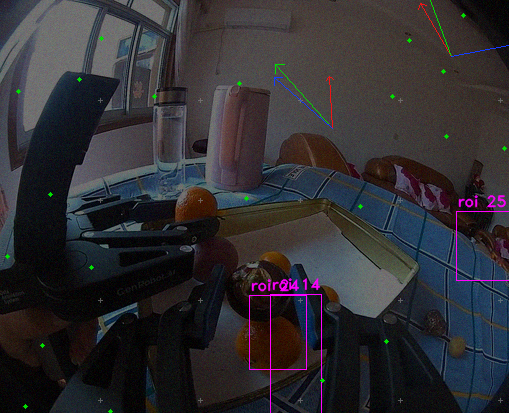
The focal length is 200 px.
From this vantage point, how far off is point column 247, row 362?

Point column 247, row 362 sits about 10.4 cm away.

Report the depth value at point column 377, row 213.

Estimated at 32.5 cm.

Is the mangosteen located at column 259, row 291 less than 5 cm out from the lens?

no

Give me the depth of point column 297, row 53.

Estimated at 170.1 cm.

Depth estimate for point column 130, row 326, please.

About 5.8 cm from the camera.

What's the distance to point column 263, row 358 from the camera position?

Point column 263, row 358 sits about 10.0 cm away.

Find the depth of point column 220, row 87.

The camera is 32.6 cm from point column 220, row 87.

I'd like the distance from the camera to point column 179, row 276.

9.1 cm.

